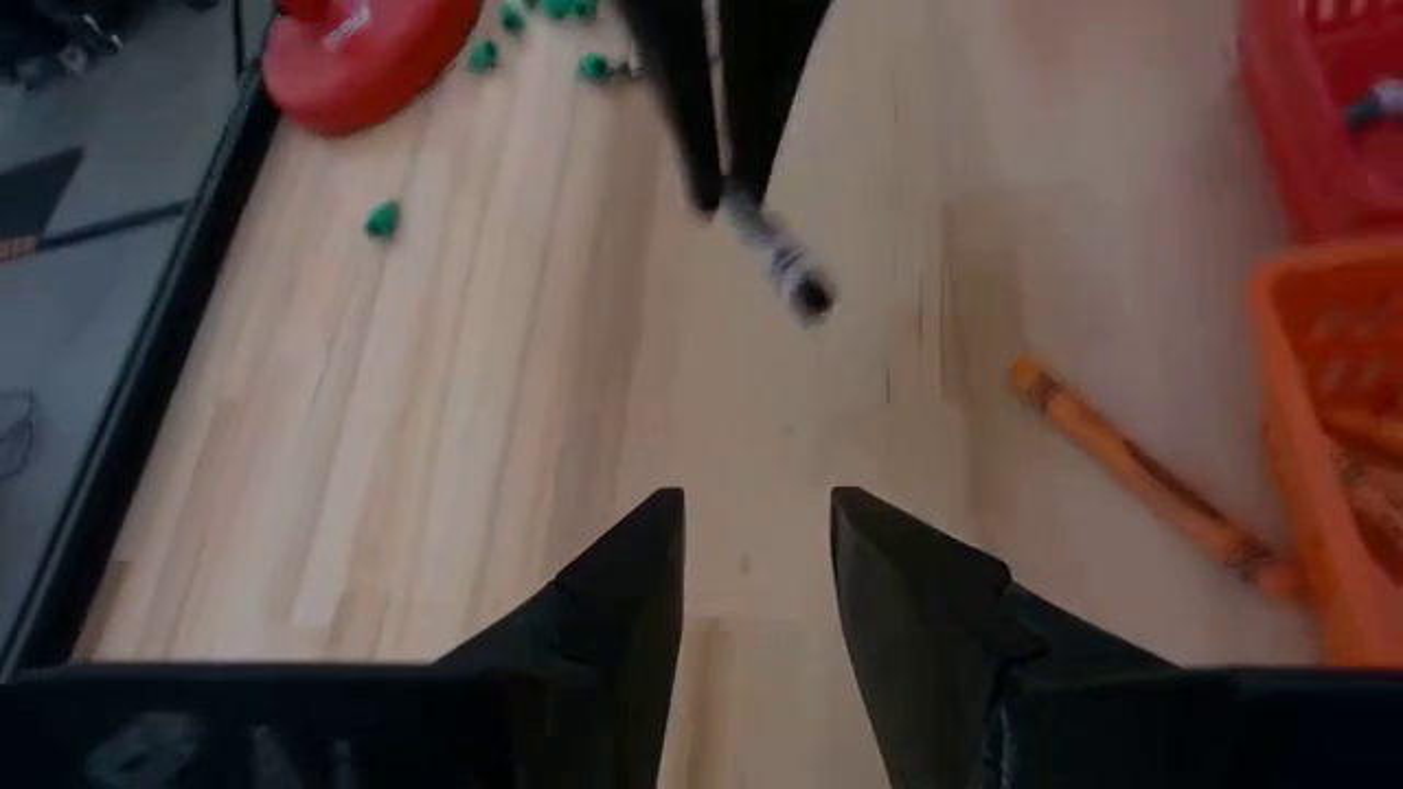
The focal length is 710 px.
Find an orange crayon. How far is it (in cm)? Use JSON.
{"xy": [1230, 544], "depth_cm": 16.8}
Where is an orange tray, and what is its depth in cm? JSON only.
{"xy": [1327, 292], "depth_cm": 14.1}
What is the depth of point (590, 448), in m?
0.256
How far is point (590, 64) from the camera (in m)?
0.330
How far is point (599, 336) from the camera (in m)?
0.274
